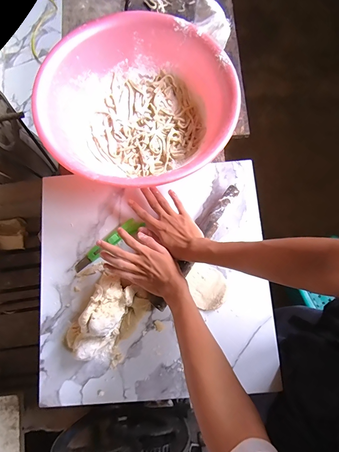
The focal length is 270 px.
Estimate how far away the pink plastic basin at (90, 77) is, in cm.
59.2
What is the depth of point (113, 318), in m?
0.494
